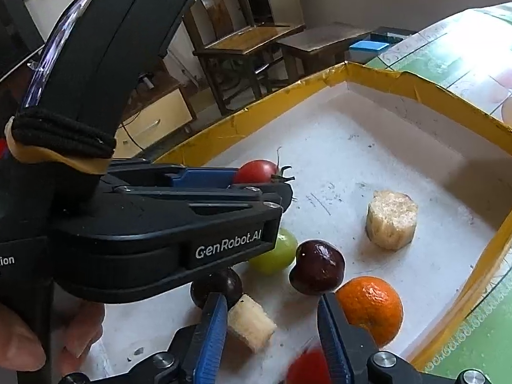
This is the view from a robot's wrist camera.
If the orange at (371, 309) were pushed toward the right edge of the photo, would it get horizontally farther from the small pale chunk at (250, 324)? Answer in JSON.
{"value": "yes"}
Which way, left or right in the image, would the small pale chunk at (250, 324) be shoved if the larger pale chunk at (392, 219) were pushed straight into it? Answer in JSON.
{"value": "left"}
